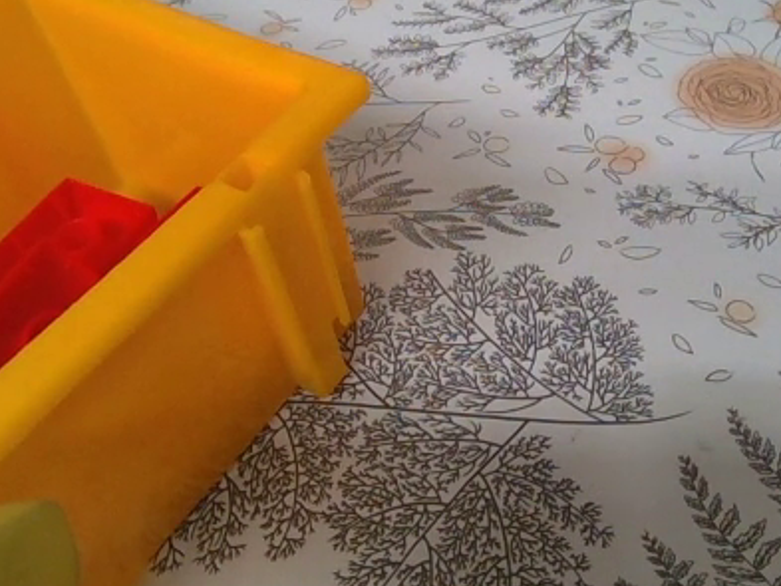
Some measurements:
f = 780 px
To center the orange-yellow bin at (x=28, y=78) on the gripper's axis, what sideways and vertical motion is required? Approximately 11.5 centimeters left and 2.3 centimeters up.
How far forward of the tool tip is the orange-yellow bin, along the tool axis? About 13.9 centimeters, forward only.
